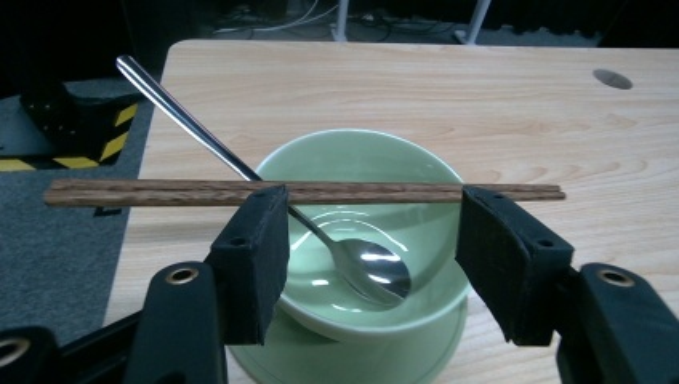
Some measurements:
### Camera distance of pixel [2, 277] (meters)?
0.856

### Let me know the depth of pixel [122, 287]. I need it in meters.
0.240

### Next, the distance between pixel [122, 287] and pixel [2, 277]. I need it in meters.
0.933

